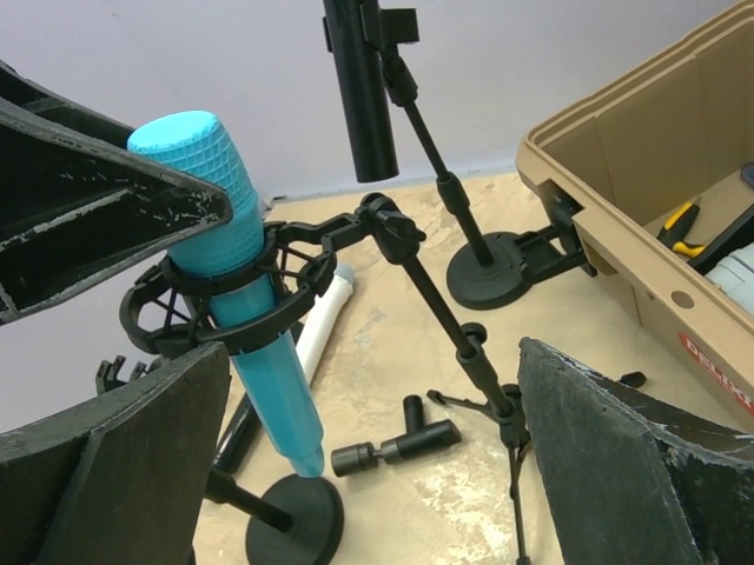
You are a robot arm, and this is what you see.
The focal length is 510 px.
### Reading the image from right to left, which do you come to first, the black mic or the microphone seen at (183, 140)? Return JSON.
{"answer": "the black mic"}

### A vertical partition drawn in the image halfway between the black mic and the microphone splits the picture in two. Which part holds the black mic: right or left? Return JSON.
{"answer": "right"}

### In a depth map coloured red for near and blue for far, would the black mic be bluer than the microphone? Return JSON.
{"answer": "yes"}

